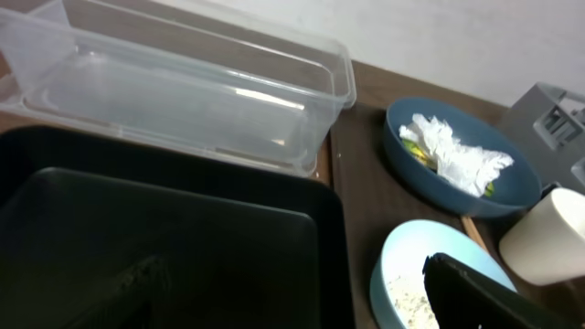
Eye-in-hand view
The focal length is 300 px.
Would a gripper starting at the right edge of the image have more or less risk of hitting the rice @ (407, 291) than one at the left edge?
More.
Which side of the rice @ (407, 291) would you tap to send it toward the middle of the picture, left or right?
Right.
